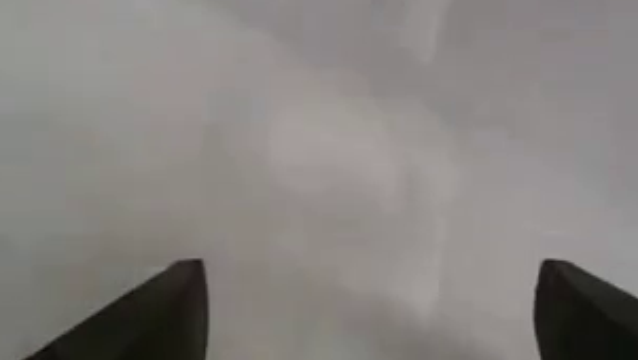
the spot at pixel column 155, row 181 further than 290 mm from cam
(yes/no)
No.

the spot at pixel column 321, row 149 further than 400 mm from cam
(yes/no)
No.

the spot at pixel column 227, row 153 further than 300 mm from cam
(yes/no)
No.

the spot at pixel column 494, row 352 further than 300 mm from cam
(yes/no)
No.

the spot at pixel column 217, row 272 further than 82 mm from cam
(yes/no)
Yes.

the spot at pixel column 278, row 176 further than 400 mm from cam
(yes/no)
No.

